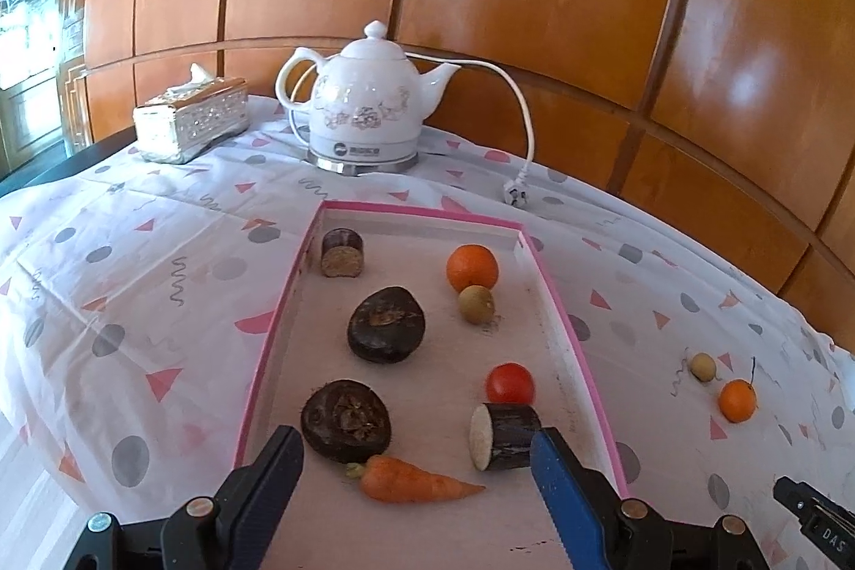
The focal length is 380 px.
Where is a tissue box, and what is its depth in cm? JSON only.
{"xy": [193, 118], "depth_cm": 41.0}
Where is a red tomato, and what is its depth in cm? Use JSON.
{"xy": [509, 383], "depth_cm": 20.9}
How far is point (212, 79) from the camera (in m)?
0.43
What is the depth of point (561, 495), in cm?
8.6
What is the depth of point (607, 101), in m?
0.40
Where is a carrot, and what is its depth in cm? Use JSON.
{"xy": [413, 479], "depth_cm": 16.3}
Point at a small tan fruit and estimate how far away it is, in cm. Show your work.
Pixel: (476, 304)
Edge pixels: (476, 285), (476, 325)
Apparent size = 325 − 285 = 40 px
True size ≈ 2.7 cm
Distance = focal length × true size ÷ apparent size = 380 × 2.7 ÷ 40 = 25.6 cm
